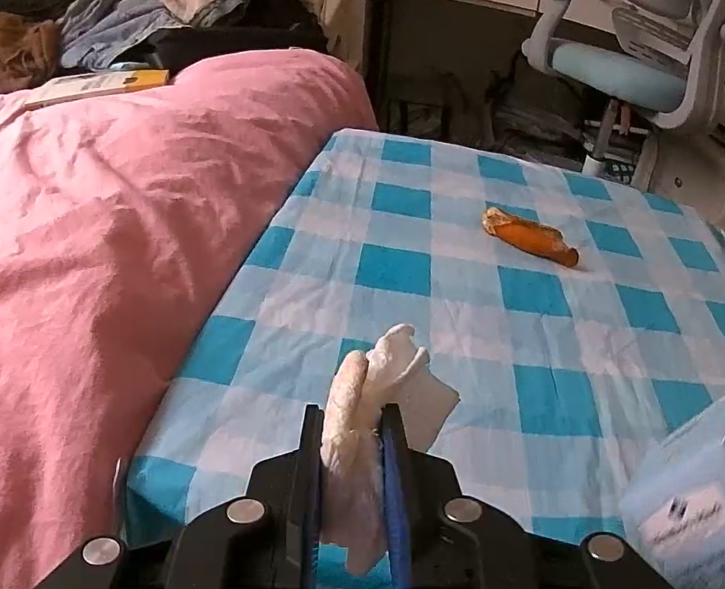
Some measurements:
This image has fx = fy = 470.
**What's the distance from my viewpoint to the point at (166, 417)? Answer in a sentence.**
I'd estimate 233 millimeters.

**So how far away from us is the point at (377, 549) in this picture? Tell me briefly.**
98 millimeters.

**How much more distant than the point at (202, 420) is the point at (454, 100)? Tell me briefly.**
Looks like 1202 millimeters.

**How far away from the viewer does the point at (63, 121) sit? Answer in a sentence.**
The depth is 450 millimeters.

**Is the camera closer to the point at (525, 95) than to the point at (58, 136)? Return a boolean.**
false

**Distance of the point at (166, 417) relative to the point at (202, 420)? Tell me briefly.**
Roughly 21 millimeters in a straight line.

